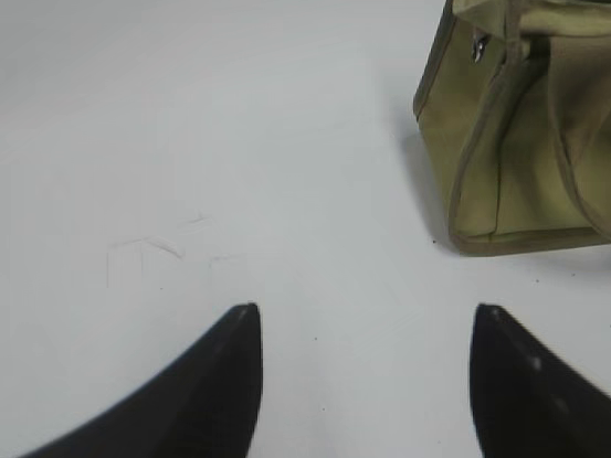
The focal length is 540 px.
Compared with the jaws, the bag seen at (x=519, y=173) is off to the right.
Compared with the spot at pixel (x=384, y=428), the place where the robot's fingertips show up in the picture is higher.
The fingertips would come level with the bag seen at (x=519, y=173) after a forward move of 236 millimeters.
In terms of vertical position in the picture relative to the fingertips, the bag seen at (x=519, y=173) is further up.
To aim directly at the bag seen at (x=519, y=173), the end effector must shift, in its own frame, down.
